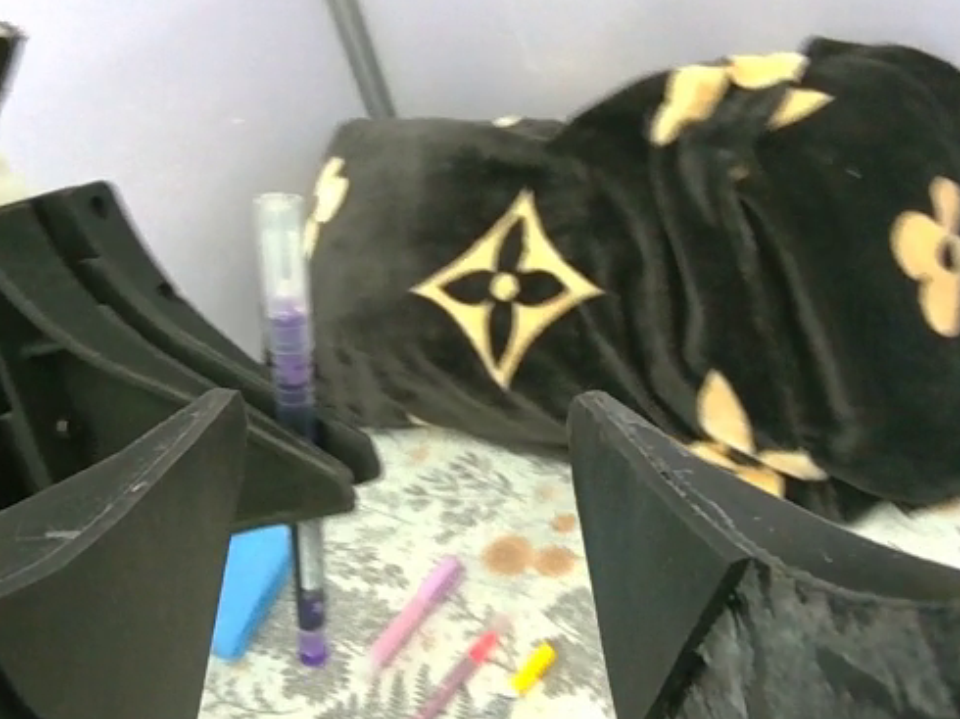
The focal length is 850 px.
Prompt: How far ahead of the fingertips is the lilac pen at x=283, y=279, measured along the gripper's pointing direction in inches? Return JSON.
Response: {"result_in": 2.3}

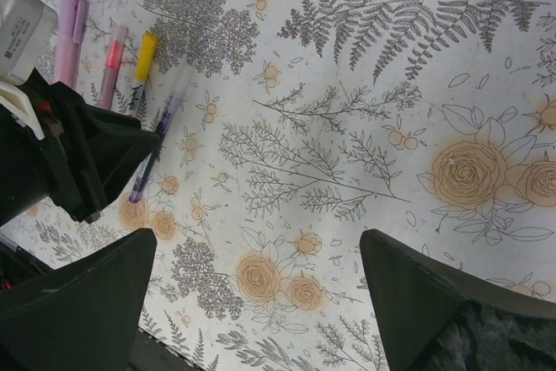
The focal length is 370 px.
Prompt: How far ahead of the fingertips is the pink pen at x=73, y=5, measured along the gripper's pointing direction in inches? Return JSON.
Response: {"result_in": 11.3}

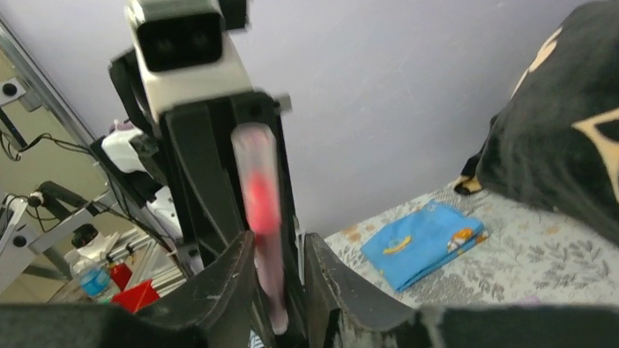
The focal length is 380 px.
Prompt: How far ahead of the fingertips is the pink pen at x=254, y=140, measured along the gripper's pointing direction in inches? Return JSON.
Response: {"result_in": 0.4}

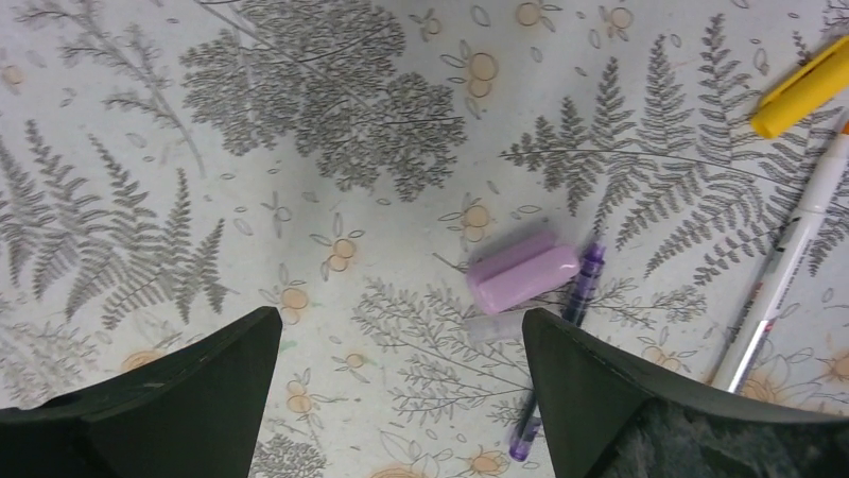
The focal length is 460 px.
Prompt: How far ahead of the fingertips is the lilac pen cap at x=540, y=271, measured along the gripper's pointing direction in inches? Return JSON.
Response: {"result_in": 1.3}

